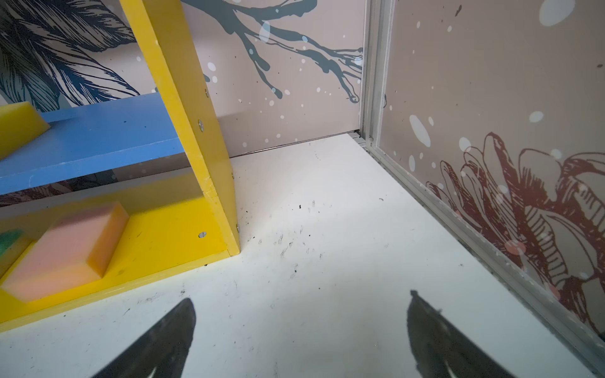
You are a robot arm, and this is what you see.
[request] Tell me: the spot at x=190, y=309 or the salmon sponge at x=72, y=248, which is nearer the camera?
[reply] spot at x=190, y=309
[request] So how far away from us is the spot at x=56, y=35 in this picture? [metres]
[reply] 0.335
[request] The spot at x=499, y=91 is how far from the camera? [metres]
[reply] 0.235
[request] Compared with the spot at x=76, y=150, is the spot at x=417, y=262 farther from the camera? (Y/N)
[reply] Y
[request] how far away is the spot at x=298, y=121 from the camera in this shot
[metres]
[reply] 0.488
[request] Is the spot at x=72, y=358 in excess of 0.084 metres from the lens? (Y/N)
[reply] Y
[request] Measure how far the spot at x=298, y=121 and the salmon sponge at x=72, y=248 are from each other. [metres]
[reply] 0.407
